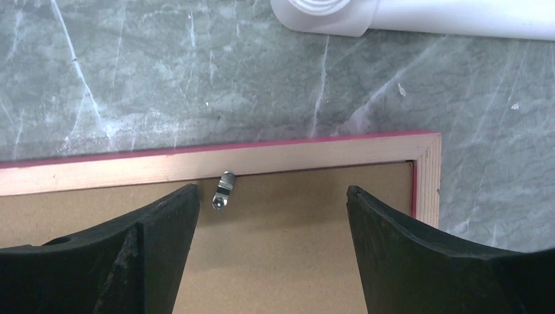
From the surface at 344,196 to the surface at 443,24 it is 11 cm.
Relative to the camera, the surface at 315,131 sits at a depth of 17 cm.
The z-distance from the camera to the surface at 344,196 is 17 cm.
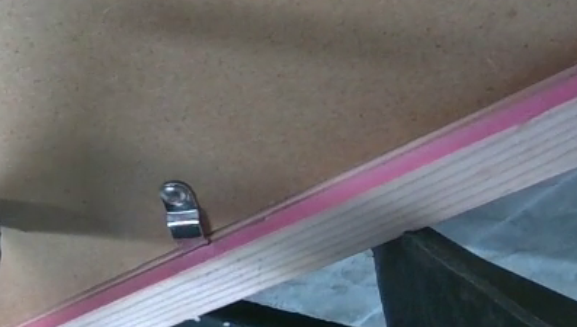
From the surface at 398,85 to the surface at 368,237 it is 4 cm.
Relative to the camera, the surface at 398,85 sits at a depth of 12 cm.
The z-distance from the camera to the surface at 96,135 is 13 cm.
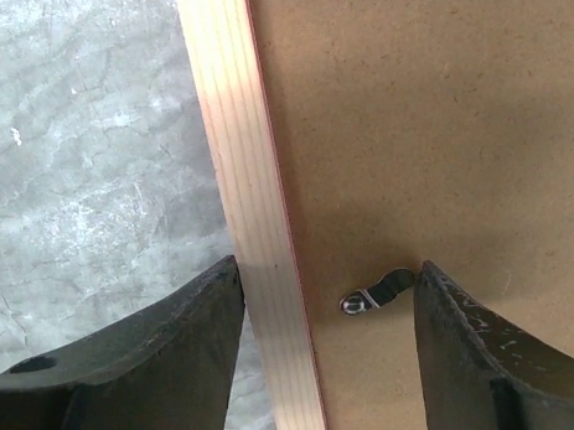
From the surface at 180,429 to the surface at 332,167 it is 7 cm.
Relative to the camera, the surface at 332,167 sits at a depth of 14 cm.
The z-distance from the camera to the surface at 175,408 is 10 cm.
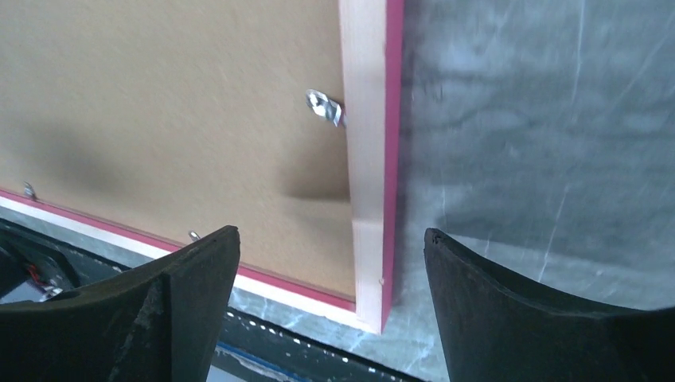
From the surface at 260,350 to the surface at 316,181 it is 22 cm.
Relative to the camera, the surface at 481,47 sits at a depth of 11 cm.
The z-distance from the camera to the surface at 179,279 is 9 cm.
